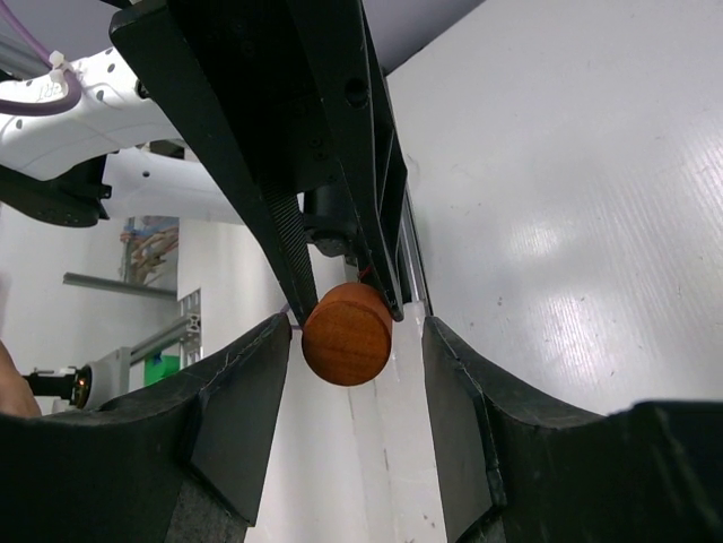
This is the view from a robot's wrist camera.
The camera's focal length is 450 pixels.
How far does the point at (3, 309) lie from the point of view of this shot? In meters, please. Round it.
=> roughly 1.98 meters
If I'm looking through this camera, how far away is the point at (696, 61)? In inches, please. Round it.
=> roughly 16 inches
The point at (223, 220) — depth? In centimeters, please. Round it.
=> roughly 48 centimeters
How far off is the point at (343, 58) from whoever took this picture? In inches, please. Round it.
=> roughly 5 inches
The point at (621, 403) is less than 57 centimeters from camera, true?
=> yes
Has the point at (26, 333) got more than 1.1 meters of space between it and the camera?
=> yes
